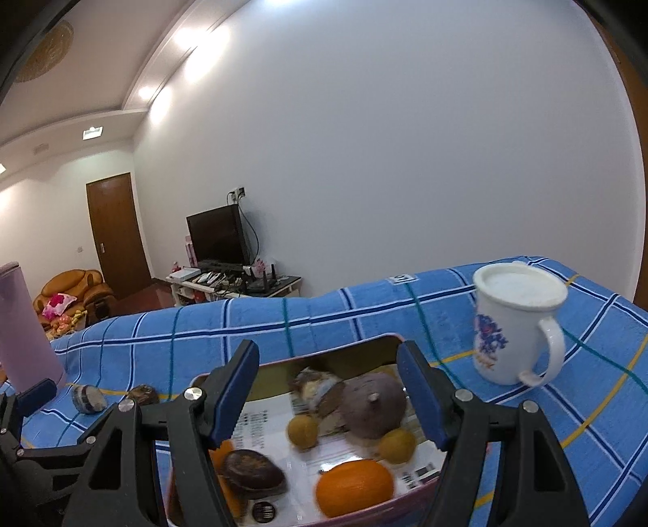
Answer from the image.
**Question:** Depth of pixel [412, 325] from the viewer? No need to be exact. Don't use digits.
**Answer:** Twenty-seven centimetres

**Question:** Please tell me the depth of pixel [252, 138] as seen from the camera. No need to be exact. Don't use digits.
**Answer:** One hundred forty-six centimetres

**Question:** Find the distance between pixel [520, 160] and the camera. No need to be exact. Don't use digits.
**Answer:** Seventy-one centimetres

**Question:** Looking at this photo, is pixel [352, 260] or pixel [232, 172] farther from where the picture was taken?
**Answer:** Pixel [232, 172]

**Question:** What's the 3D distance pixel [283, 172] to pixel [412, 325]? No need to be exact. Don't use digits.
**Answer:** One hundred forty-one centimetres

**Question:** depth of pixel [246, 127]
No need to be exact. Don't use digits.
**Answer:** One hundred forty-six centimetres

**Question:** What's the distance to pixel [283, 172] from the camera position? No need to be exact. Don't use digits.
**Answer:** One hundred forty-two centimetres

